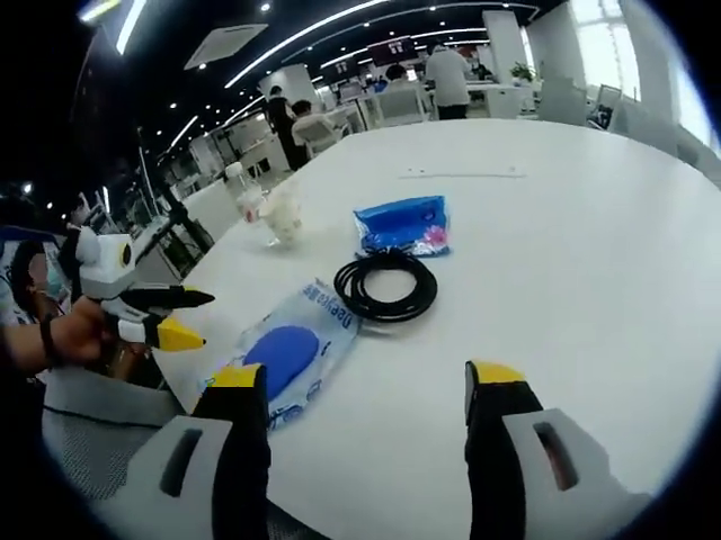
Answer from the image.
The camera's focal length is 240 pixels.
(1) What depth does the camera see pixel [305, 268] at, in centimetres? Digits only.
Solution: 35.2
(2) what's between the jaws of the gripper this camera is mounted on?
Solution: nothing, it's open and empty
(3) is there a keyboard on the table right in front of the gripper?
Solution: No, there's no keyboard on that table.
(4) Work out which of the wipes pack at [282, 350] and pixel [256, 261] is closer to the camera.
Solution: wipes pack at [282, 350]
(5) If you measured straight from the wipes pack at [282, 350] to pixel [439, 75] with a ruler, what would you get, in centimetres? Digits only.
Solution: 274.3
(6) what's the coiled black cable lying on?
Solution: the white table and the edge of a wipes pack
